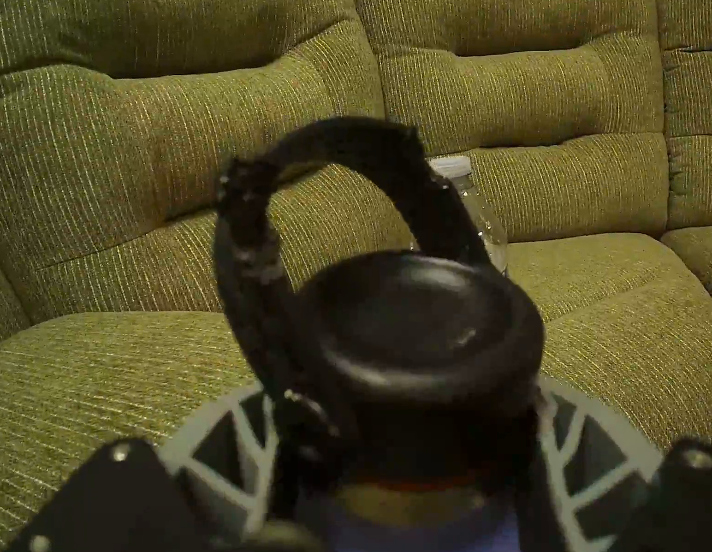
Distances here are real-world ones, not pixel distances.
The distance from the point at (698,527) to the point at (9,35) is 67.3 centimeters.
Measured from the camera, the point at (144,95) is 56.9 centimeters away.
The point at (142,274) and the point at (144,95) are 23.2 centimeters apart.
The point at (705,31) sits 81.1 centimeters from the camera.
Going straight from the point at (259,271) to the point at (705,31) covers 120.4 centimeters.
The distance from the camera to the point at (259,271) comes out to 8.8 centimeters.
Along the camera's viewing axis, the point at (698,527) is 5.7 centimeters out.
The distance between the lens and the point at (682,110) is 86.5 centimeters.
